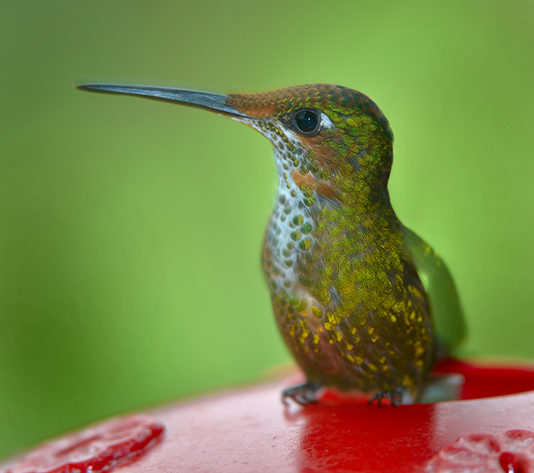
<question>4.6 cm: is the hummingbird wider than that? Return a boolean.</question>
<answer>False</answer>
